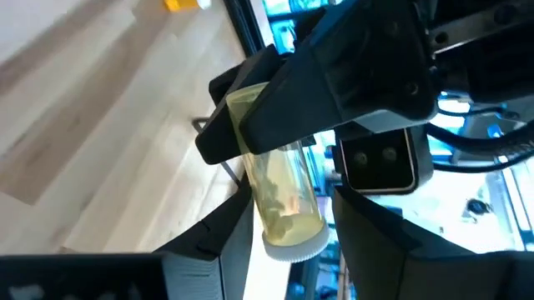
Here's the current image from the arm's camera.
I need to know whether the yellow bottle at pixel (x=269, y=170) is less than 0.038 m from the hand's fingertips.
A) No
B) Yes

B) Yes

